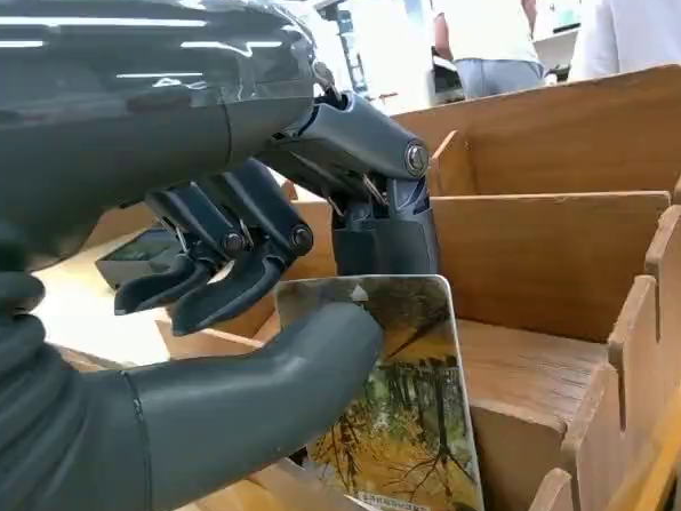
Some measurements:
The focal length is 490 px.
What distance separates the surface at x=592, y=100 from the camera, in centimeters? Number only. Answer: 19.0
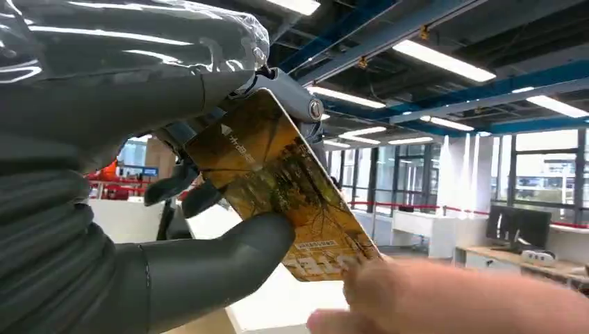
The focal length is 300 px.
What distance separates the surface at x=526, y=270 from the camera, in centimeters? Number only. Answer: 177.6
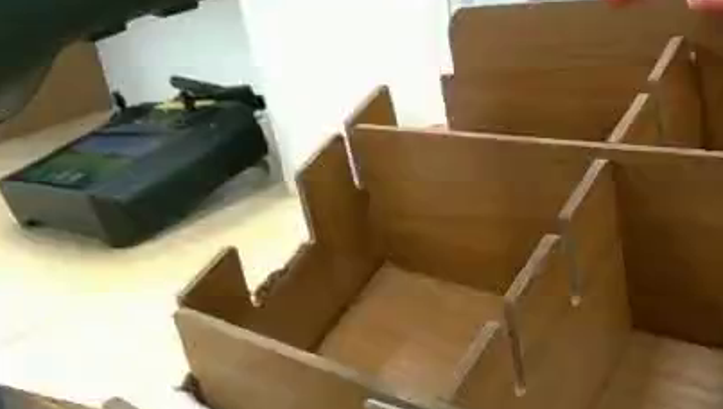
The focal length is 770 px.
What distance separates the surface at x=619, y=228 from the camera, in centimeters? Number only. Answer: 18.2
